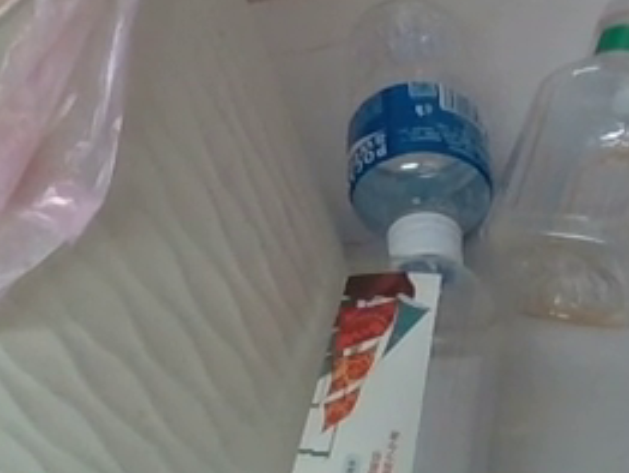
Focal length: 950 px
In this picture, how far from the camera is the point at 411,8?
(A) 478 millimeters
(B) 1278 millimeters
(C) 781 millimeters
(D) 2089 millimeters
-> A
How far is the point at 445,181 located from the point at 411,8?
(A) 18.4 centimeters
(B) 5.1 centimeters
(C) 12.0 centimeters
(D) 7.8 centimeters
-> C
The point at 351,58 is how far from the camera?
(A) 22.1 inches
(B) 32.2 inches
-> A
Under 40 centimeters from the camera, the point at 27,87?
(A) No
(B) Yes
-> B
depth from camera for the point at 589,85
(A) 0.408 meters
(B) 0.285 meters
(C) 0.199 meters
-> A
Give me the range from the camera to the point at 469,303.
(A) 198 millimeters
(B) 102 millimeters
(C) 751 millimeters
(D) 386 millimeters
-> D
